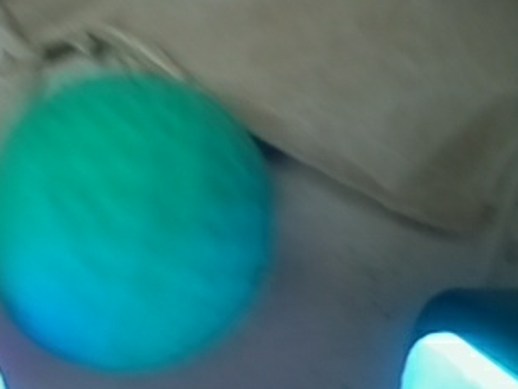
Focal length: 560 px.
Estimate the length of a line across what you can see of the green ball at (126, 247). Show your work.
True span ≈ 3.6 cm
Edge pixels: (126, 75), (126, 369)
Span in pixels = 369 - 75 = 294 px
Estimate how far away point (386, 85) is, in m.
0.093
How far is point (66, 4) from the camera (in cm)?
9.8
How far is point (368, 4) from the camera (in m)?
0.096
